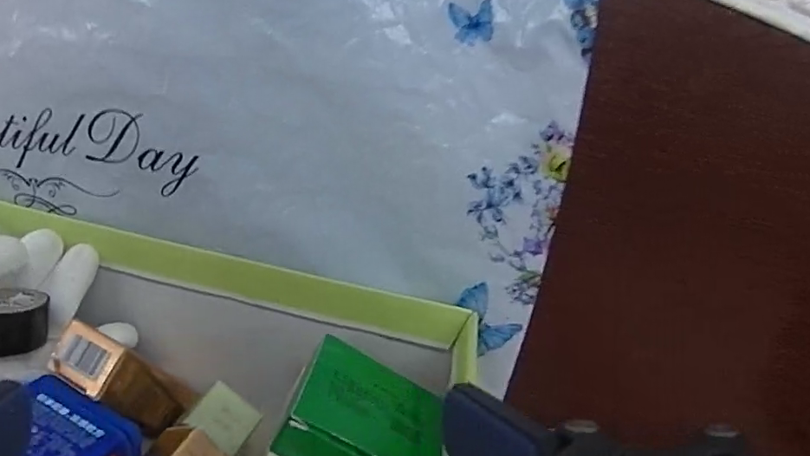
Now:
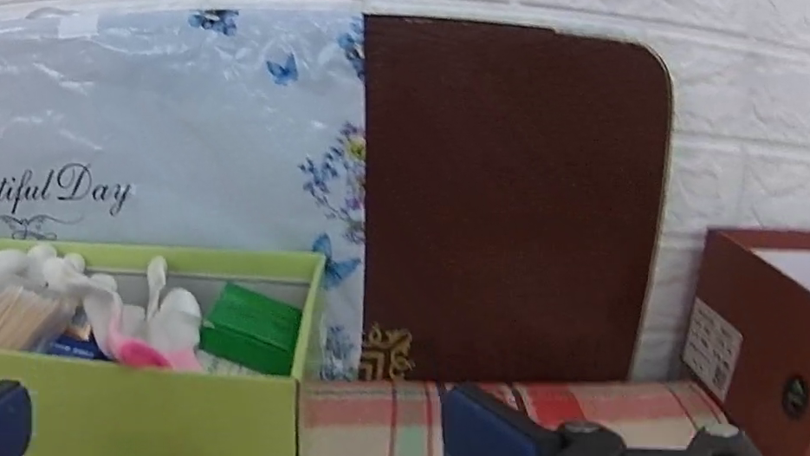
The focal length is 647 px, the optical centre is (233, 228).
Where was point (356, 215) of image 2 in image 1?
[533, 263]
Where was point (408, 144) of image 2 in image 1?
[631, 173]
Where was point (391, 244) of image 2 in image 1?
[568, 312]
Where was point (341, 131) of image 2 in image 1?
[542, 133]
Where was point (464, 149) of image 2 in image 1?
[701, 197]
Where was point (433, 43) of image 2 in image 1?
[692, 32]
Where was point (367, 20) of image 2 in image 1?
out of view
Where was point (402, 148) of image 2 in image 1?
[621, 178]
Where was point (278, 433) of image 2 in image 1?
out of view
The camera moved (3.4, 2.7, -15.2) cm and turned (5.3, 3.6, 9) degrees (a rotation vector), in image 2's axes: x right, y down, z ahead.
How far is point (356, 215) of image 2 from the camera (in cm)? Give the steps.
In image 1: (533, 263)
Lens distortion: too large to triangulate
Depth ≈ 40.5 cm
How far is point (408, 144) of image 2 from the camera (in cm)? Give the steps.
In image 1: (631, 173)
Lens distortion: too large to triangulate
Depth ≈ 38.8 cm
